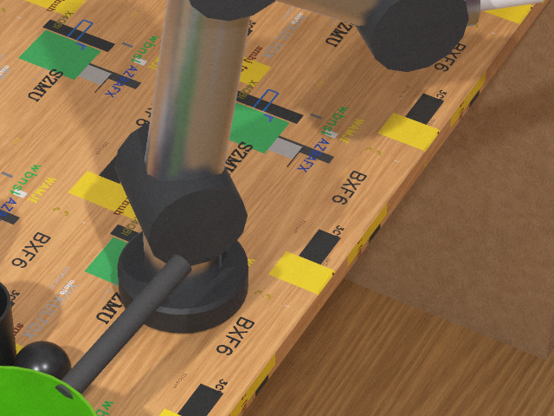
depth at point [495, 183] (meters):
3.10
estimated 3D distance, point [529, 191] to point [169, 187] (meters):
1.03
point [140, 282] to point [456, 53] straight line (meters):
0.51
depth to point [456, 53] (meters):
2.56
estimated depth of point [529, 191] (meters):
3.08
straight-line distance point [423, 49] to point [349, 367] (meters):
1.16
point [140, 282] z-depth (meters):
2.26
